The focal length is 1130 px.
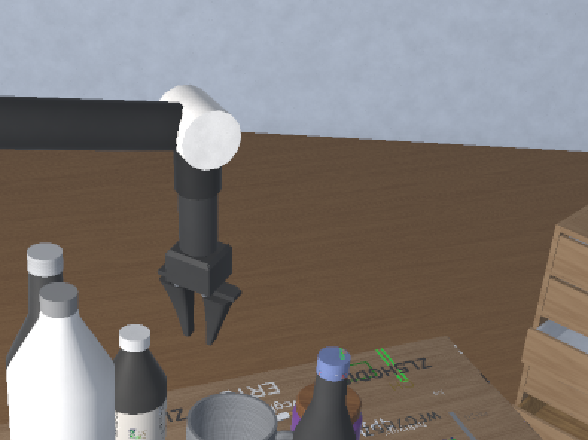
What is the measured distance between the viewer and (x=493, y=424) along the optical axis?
132.7cm

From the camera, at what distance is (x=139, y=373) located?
43.75 inches

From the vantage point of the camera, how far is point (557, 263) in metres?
2.420

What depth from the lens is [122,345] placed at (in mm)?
1105

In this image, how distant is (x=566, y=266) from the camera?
7.897 ft

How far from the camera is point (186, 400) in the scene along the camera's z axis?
132.6cm

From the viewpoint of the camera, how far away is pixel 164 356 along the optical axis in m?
2.813
